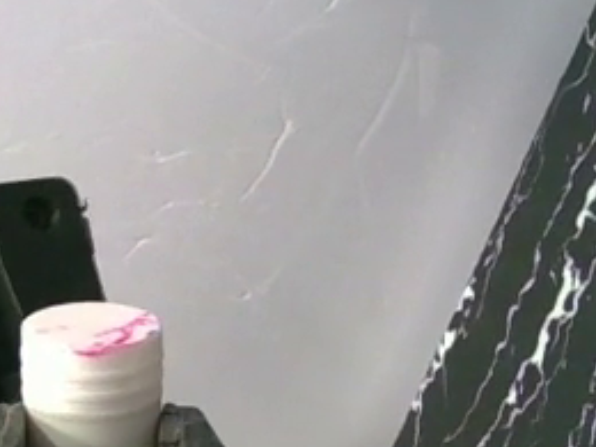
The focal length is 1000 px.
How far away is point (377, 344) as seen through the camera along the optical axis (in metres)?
0.729

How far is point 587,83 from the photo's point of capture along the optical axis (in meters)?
0.628

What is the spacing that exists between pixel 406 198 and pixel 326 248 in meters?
0.064

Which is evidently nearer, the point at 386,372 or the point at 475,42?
the point at 475,42

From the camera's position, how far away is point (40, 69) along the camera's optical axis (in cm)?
60.4

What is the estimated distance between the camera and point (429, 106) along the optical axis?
68.7cm

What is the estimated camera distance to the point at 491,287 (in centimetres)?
65.2

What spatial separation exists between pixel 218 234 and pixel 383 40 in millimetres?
164

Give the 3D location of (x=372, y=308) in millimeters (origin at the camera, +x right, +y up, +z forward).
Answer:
(50, -61, 721)

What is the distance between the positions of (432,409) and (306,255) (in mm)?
133

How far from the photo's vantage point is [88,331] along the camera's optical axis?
13.4 cm

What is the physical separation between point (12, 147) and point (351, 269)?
0.813 feet

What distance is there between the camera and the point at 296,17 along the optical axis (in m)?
0.643

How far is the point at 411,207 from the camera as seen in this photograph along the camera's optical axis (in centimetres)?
70.5

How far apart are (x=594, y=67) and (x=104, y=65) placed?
29.2 cm

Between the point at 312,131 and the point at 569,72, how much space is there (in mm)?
159

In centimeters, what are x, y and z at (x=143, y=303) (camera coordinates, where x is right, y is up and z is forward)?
(-10.6, -5.5, 66.7)

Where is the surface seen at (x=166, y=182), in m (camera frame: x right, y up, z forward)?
(-0.087, 0.026, 0.648)

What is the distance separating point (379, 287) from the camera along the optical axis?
717mm
